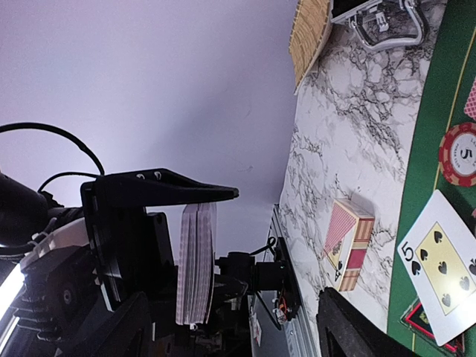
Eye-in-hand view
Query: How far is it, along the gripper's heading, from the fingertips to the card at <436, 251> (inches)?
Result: Close to 1.2 in.
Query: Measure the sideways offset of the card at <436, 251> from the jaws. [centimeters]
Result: About 13.5 cm to the right.
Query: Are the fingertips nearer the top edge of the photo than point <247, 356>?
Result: Yes.
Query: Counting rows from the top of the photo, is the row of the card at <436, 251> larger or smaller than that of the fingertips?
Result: The row number is smaller for the card at <436, 251>.
